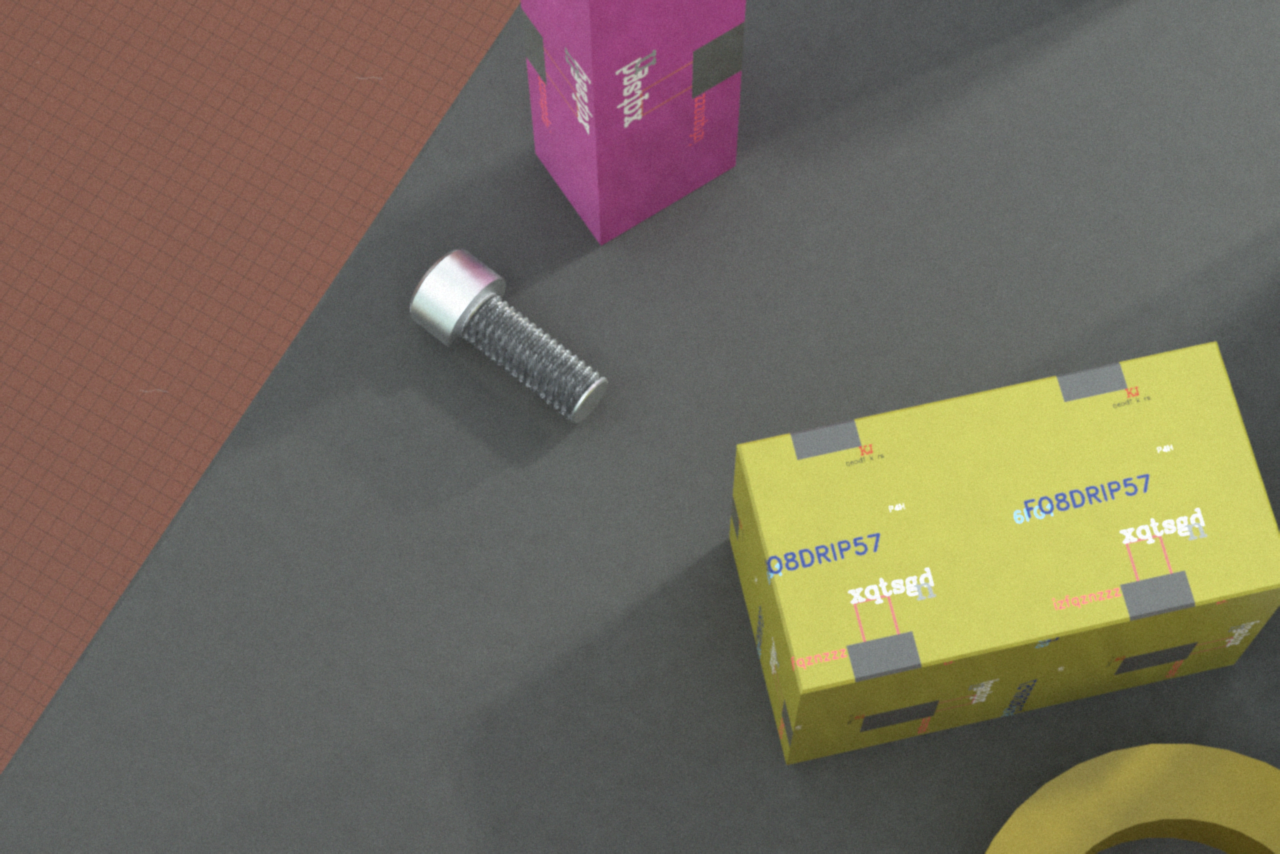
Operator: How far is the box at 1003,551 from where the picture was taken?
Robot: 65.1 cm.
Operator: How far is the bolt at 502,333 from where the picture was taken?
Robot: 73.5 cm.
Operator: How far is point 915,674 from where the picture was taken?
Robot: 64.7 cm.
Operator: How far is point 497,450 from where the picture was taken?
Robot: 74.2 cm.
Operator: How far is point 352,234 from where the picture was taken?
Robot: 150.4 cm.
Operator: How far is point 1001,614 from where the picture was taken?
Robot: 64.5 cm.
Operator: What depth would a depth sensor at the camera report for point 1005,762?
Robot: 71.0 cm.
